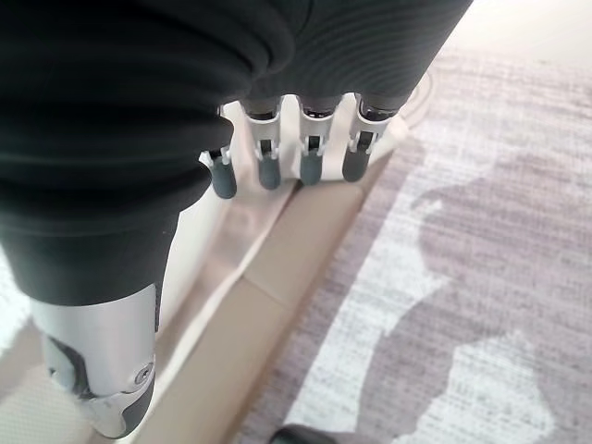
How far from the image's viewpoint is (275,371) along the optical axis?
543 millimetres

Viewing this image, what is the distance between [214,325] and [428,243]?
51.9cm

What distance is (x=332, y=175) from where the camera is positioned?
1.422 ft

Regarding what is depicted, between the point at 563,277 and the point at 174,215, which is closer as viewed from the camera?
the point at 174,215

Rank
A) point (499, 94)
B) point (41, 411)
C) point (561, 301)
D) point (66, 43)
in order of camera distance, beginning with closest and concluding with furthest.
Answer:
point (66, 43) < point (41, 411) < point (561, 301) < point (499, 94)

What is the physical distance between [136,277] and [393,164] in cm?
79.9

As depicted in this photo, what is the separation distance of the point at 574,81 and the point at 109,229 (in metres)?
1.334

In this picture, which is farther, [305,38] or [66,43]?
[305,38]

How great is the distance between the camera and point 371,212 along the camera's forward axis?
696 mm

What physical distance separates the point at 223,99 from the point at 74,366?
2.55 inches

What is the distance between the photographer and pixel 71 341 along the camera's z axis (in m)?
0.057

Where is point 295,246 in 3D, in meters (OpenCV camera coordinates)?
(0.019, 0.014, 0.389)

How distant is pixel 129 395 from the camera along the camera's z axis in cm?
6.8

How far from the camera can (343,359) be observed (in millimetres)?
545

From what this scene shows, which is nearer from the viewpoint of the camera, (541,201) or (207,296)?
(207,296)

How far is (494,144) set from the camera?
0.772 m

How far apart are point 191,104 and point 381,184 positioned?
73.6 centimetres

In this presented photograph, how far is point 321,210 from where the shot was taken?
0.420 m

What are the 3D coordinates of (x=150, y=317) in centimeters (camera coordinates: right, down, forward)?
(-3.1, 2.0, 6.9)

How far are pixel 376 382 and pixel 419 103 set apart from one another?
0.790m

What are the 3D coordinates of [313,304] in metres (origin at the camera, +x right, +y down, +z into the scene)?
(0.066, 0.143, 0.599)

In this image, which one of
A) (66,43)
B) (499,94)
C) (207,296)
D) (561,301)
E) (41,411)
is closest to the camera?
(66,43)

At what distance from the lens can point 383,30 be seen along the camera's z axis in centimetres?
7.5
